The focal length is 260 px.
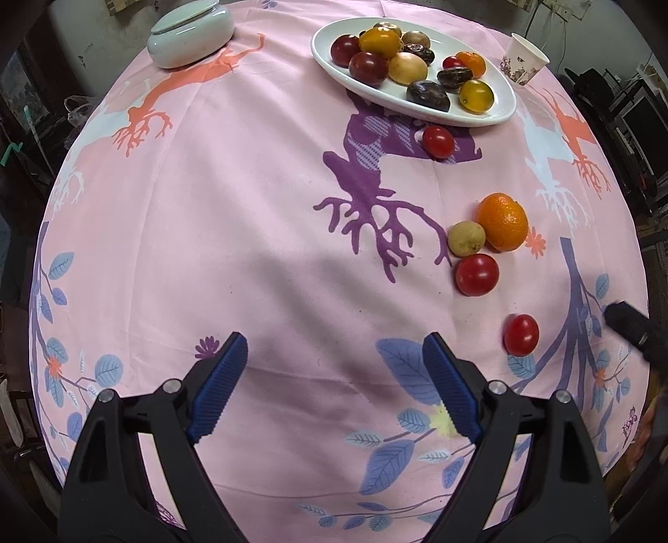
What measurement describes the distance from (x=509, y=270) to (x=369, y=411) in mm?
159

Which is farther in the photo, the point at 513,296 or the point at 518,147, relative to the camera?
the point at 518,147

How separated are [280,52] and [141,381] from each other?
0.383 m

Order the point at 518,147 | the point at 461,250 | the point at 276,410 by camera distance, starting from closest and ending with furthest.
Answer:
the point at 276,410 < the point at 461,250 < the point at 518,147

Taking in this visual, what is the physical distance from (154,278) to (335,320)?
14.4 centimetres

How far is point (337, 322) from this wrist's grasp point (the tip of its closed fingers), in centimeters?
3.5

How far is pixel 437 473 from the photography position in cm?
13.2

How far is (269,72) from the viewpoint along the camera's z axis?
226mm

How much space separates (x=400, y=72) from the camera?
0.207 m

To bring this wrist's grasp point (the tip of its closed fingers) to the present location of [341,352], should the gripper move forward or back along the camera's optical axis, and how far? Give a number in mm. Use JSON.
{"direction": "forward", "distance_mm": 30}

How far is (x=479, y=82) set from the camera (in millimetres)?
190

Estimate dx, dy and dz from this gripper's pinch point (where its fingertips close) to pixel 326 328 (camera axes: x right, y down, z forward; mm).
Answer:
(-5, 6, 34)

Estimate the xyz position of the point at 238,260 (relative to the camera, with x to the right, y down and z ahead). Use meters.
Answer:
(-0.067, -0.004, 0.173)

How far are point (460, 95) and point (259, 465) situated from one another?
0.382 meters

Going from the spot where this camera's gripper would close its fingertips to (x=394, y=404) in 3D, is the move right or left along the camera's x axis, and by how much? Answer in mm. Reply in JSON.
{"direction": "right", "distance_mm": 41}

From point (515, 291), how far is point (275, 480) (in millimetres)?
239

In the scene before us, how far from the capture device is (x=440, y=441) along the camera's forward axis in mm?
142

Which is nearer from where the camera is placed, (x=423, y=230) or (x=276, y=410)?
(x=276, y=410)

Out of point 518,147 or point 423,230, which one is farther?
point 518,147

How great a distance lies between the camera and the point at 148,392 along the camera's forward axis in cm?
14.1

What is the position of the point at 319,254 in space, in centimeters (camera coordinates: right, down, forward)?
(-1.0, -0.8, 17.7)

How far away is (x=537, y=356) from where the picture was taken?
161 mm

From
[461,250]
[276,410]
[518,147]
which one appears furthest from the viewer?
[518,147]

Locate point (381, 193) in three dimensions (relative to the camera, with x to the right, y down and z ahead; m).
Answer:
(0.037, -0.056, 0.191)

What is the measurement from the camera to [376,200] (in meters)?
0.189

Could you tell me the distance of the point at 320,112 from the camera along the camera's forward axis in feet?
0.690

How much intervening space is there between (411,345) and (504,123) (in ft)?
0.942
